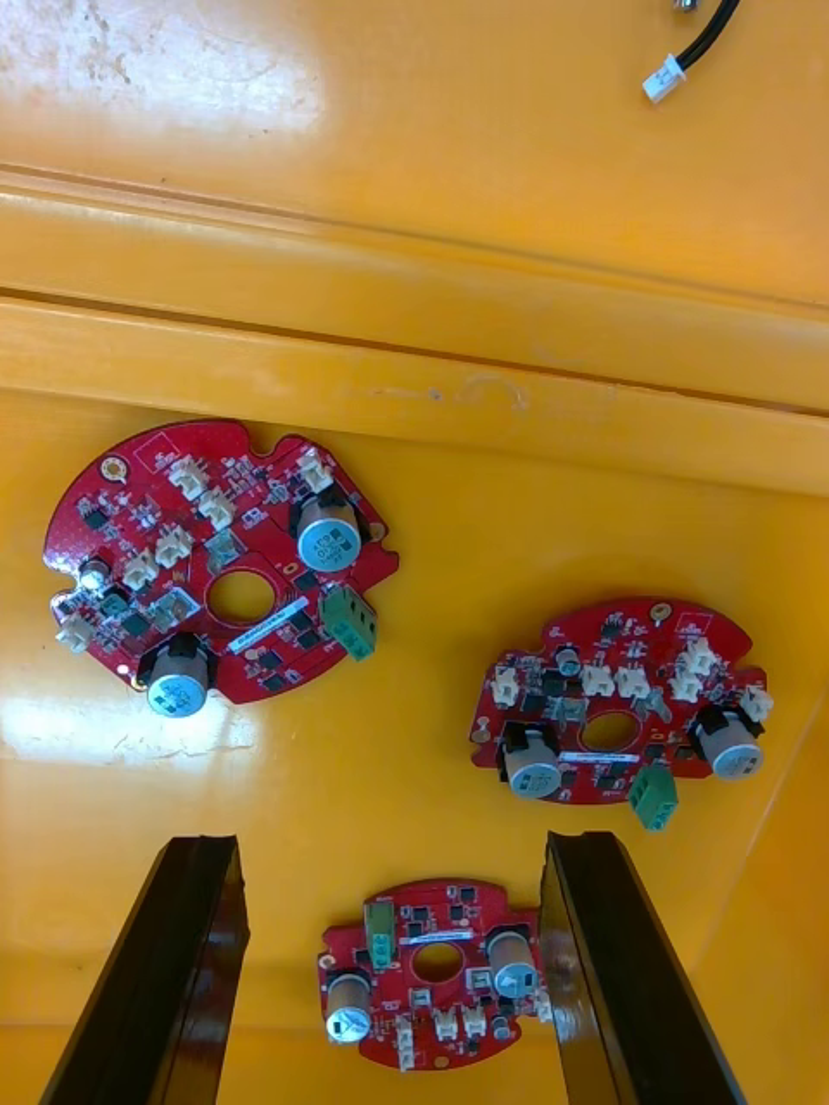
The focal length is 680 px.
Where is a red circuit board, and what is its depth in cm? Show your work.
Pixel: (121, 505)
Endpoints: (49, 531), (371, 585)
Apparent span = √((371 - 49)² + (585 - 531)²) = 326 px
Physical span ≈ 8.8 cm
Depth = focal length × physical span / apparent span = 680 × 8.8 / 326 = 18.4 cm
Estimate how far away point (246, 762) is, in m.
0.226
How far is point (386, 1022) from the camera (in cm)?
26.6
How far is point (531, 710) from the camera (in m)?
0.213
